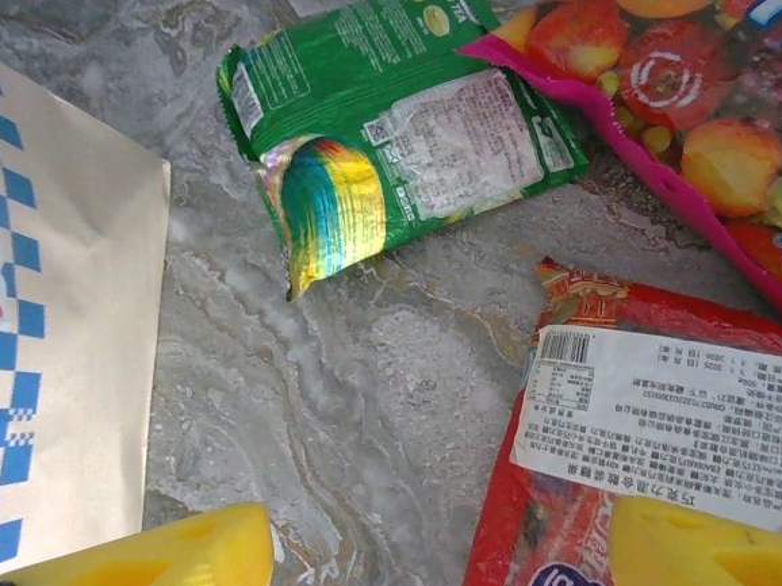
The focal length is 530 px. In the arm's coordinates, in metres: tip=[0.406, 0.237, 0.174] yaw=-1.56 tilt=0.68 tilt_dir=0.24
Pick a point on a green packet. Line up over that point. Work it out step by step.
Green packet: pixel (393, 149)
Going straight down, the gripper lands at: (497, 476)
Error right in the image ~ -0.038 m
Error up in the image ~ 0.144 m
Image right, in the arm's axes = (cos(yaw), sin(yaw)) = (cos(-1.56), sin(-1.56)) = (0.011, -1.000)
Image up, in the arm's axes = (-sin(yaw), cos(yaw)) = (1.000, 0.011)
Move = error right * image right + error up * image up = -0.038 * (0.011, -1.000) + 0.144 * (1.000, 0.011) = (0.144, 0.040) m
Target = tip + move = (0.406, 0.237) + (0.144, 0.040) = (0.550, 0.277) m
Length of the move = sqrt(0.144**2 + 0.040**2) = 0.149 m
Lined up already (within 0.02 m)? 0.149 >= 0.02, so no
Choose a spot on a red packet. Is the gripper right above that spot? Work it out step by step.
Red packet: pixel (677, 447)
Going straight down, the gripper lands at: (497, 476)
Error right in the image ~ 0.066 m
Error up in the image ~ 0.011 m
Image right, in the arm's axes = (cos(yaw), sin(yaw)) = (cos(-1.56), sin(-1.56)) = (0.011, -1.000)
Image up, in the arm's axes = (-sin(yaw), cos(yaw)) = (1.000, 0.011)
Move = error right * image right + error up * image up = 0.066 * (0.011, -1.000) + 0.011 * (1.000, 0.011) = (0.012, -0.066) m
Target = tip + move = (0.406, 0.237) + (0.012, -0.066) = (0.418, 0.171) m
Length of the move = sqrt(0.012**2 + (-0.066)**2) = 0.067 m
Lined up (within 0.02 m)? 0.067 >= 0.02, so no
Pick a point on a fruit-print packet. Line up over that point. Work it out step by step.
Fruit-print packet: pixel (677, 122)
Going straight down, the gripper lands at: (497, 476)
Error right in the image ~ 0.079 m
Error up in the image ~ 0.135 m
Image right, in the arm's axes = (cos(yaw), sin(yaw)) = (cos(-1.56), sin(-1.56)) = (0.011, -1.000)
Image up, in the arm's axes = (-sin(yaw), cos(yaw)) = (1.000, 0.011)
Move = error right * image right + error up * image up = 0.079 * (0.011, -1.000) + 0.135 * (1.000, 0.011) = (0.136, -0.078) m
Target = tip + move = (0.406, 0.237) + (0.136, -0.078) = (0.542, 0.159) m
Length of the move = sqrt(0.136**2 + (-0.078)**2) = 0.157 m
Lined up already (within 0.02 m)? 0.157 >= 0.02, so no
